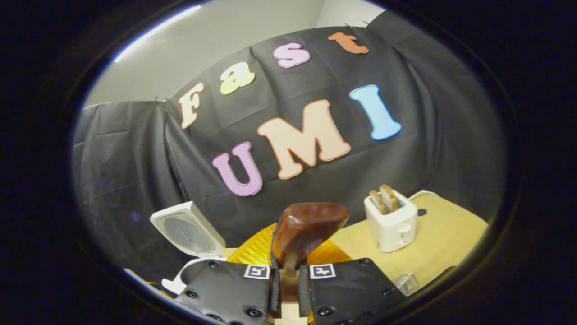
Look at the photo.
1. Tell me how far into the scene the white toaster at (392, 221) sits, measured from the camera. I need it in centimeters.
Roughly 28.1 cm.
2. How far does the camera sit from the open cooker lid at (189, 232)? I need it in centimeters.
Roughly 31.3 cm.
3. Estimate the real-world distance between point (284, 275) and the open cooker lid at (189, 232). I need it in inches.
Roughly 15.8 in.
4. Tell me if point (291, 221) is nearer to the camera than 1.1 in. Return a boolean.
False
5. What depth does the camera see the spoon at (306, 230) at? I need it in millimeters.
Roughly 60 mm.
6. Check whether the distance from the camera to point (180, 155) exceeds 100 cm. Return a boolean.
False
